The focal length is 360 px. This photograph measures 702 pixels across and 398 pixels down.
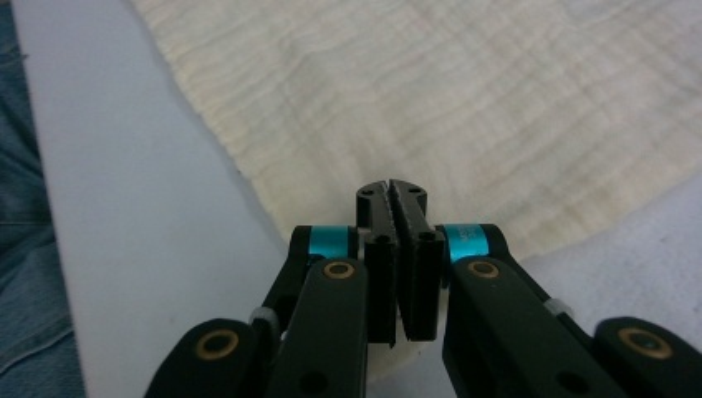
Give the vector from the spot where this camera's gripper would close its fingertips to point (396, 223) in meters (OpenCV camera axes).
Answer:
(0.003, 0.000, -0.023)

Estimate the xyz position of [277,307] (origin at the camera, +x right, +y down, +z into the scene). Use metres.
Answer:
(-0.014, 0.021, 0.071)

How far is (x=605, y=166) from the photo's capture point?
0.115 m

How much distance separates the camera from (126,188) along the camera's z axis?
0.127m

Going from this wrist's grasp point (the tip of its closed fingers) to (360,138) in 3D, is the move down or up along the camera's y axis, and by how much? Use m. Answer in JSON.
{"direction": "up", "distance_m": 0.028}

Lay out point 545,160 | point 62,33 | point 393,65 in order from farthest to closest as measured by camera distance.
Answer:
point 62,33 → point 393,65 → point 545,160

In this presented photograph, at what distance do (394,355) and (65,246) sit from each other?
0.371ft

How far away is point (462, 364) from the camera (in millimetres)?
69

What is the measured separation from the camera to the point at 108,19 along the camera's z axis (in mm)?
165

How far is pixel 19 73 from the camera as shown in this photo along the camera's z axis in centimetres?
26.9

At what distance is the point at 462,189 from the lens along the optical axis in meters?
0.116

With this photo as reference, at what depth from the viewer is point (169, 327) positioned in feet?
0.346

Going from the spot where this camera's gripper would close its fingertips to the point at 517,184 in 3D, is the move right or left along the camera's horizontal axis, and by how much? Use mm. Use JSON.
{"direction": "right", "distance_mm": 45}

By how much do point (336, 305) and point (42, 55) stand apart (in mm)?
186

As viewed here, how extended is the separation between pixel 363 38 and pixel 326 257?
0.102m

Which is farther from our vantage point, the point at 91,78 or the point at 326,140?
the point at 91,78

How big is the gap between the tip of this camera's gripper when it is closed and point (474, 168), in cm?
3.6

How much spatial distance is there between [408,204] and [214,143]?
0.080 meters

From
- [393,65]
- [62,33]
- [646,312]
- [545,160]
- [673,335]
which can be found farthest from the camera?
[62,33]

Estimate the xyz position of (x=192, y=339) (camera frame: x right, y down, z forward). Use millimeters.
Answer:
(-24, 22, 56)

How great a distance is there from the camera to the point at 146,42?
0.511 ft

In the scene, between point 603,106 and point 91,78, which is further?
point 91,78

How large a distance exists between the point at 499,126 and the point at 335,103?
0.059 metres

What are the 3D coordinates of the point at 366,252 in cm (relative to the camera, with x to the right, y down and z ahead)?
(0.3, 1.2, 7.6)

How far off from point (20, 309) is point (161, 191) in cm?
14.9

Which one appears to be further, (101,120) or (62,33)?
(62,33)

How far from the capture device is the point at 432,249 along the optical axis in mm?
76
